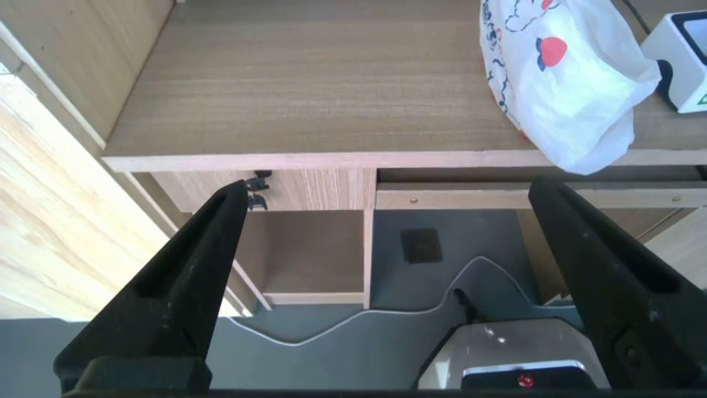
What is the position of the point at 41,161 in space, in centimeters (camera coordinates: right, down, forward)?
(-36.5, -5.6, 42.0)

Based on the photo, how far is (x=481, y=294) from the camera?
103.9 cm

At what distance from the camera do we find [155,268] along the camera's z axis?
0.291ft

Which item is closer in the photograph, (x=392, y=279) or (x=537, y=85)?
(x=537, y=85)

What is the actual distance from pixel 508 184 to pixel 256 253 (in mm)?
616

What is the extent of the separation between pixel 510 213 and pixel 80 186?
1.124 metres

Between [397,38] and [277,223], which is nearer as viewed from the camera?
[397,38]

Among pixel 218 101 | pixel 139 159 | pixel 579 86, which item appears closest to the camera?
pixel 579 86

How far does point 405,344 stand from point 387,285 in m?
0.168

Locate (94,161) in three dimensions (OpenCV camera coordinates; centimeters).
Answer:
(-30.3, -5.6, 42.1)

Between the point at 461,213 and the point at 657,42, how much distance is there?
0.778 metres

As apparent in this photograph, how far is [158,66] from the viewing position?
0.493 m

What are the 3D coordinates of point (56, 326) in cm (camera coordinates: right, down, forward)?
(-87.3, 34.2, 106.4)

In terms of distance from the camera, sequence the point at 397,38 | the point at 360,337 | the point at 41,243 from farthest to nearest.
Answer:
1. the point at 360,337
2. the point at 41,243
3. the point at 397,38

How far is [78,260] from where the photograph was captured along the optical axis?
671 mm

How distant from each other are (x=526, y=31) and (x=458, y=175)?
0.211 metres

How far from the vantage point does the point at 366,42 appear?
0.524 meters

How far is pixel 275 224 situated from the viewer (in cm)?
104.1

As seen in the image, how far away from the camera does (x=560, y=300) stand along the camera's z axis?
38.92 inches

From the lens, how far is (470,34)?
0.533 metres

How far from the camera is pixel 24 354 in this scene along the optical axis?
1.021m

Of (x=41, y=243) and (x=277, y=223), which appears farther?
(x=277, y=223)

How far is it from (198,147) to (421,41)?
34.4 cm
